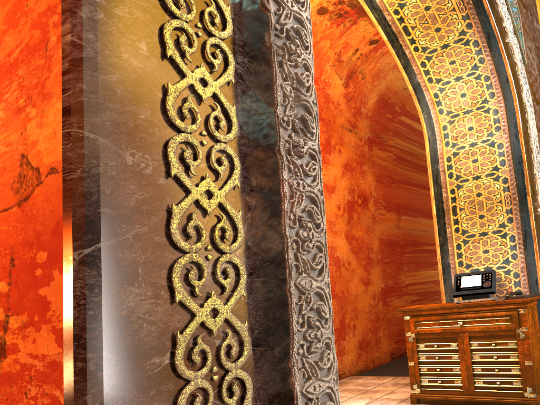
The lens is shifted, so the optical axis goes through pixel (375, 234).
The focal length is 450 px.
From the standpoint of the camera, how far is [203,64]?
4.46 feet

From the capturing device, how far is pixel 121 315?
1068mm

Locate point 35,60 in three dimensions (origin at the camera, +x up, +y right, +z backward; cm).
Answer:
(45, -90, -117)

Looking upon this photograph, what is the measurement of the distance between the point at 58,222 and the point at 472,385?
4.20m

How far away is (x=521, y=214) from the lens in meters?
4.79

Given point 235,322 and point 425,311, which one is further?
point 425,311

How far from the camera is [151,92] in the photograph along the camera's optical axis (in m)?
1.22

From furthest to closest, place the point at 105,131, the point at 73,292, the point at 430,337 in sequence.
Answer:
the point at 430,337 > the point at 105,131 > the point at 73,292

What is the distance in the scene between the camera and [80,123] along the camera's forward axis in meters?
1.06

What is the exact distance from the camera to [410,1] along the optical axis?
451cm

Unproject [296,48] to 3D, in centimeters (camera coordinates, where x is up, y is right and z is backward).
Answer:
(66, -30, -159)

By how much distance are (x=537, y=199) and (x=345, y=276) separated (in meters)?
3.29

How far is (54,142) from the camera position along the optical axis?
1.09 meters

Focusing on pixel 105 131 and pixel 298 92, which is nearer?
pixel 105 131

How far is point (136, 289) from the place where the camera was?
43.6 inches

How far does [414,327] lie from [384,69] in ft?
16.4

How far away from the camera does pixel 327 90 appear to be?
7286mm

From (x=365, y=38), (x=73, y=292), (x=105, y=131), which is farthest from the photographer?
(x=365, y=38)

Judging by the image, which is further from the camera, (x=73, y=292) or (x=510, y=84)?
(x=510, y=84)

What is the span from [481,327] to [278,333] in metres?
3.39

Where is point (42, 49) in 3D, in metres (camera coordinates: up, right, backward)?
(0.48, -0.87, -1.15)

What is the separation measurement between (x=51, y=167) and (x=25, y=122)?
0.22 metres

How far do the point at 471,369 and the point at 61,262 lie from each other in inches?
163
